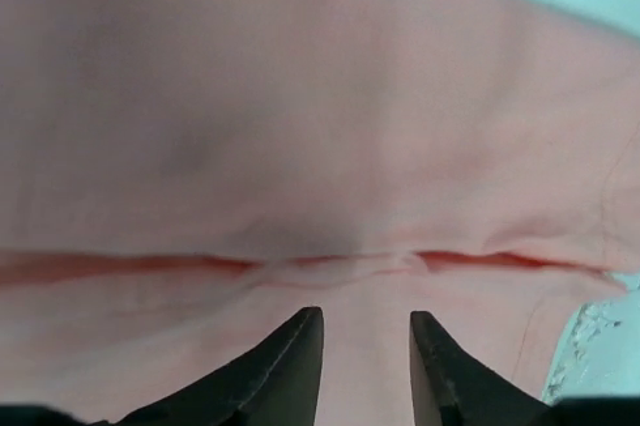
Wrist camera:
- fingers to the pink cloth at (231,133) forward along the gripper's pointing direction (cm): 2.8
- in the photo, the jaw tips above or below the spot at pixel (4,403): above
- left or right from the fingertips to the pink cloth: left
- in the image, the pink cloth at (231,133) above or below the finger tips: above
